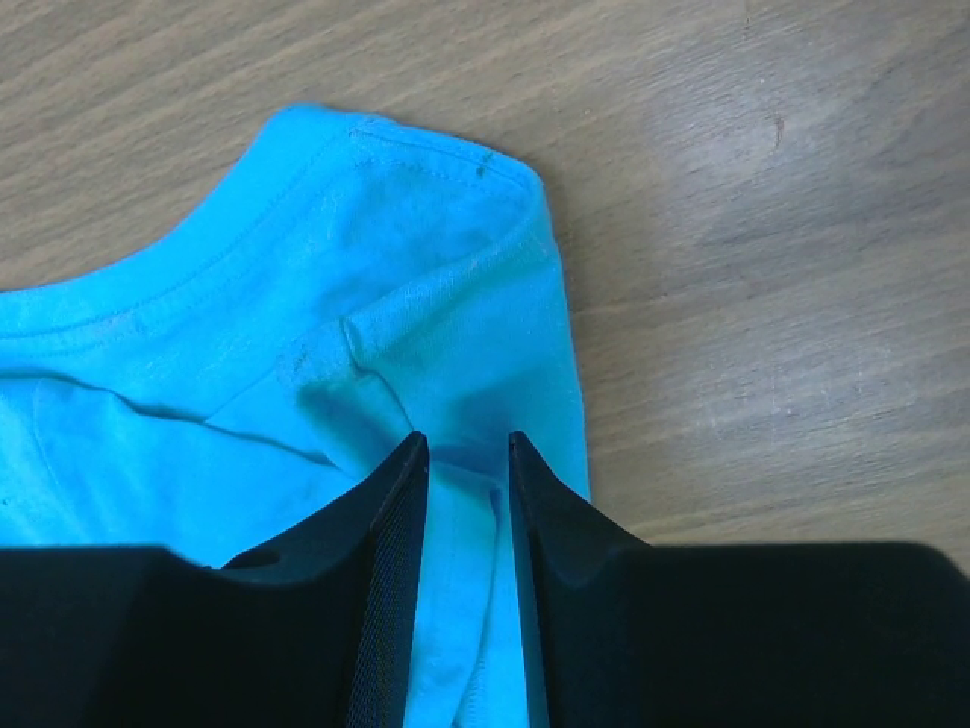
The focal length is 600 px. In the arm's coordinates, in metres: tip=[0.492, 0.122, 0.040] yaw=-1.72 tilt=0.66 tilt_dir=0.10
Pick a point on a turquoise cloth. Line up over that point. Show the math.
Turquoise cloth: at (369, 249)
Where the gripper would land: (474, 431)
Offset right in the picture ≈ -0.028 m
Offset up in the picture ≈ 0.048 m
Picture right, in the arm's axes = (cos(yaw), sin(yaw)) = (cos(-1.72), sin(-1.72)) = (-0.149, -0.989)
Picture up, in the arm's axes = (-sin(yaw), cos(yaw)) = (0.989, -0.149)
Move = offset right × picture right + offset up × picture up = -0.028 × (-0.149, -0.989) + 0.048 × (0.989, -0.149) = (0.052, 0.021) m
New position = tip + move = (0.492, 0.122) + (0.052, 0.021) = (0.544, 0.143) m
Distance to move = √(0.052² + 0.021²) = 0.056 m
Lined up before the move (within 0.02 m)? 0.056 ≥ 0.02, so no
